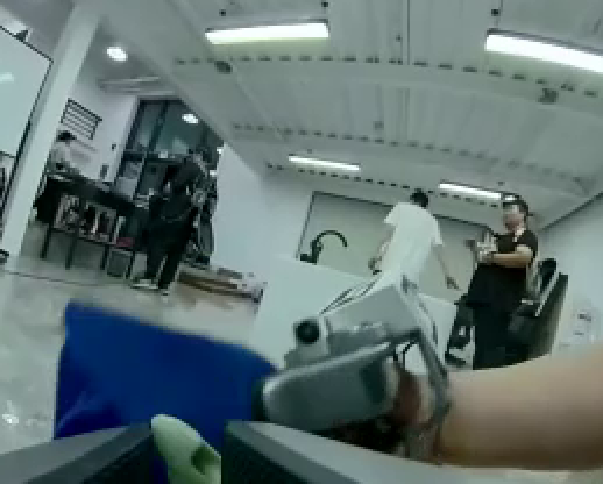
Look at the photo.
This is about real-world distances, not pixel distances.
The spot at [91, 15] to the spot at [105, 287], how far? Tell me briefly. Somewhere around 264cm.
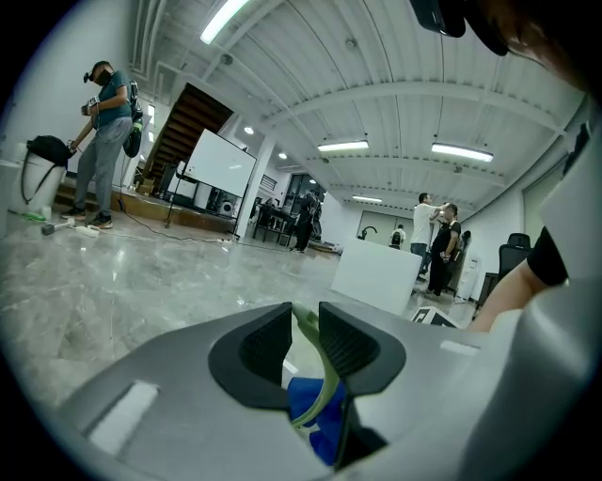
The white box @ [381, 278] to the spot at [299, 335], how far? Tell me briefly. Somewhere around 91cm.
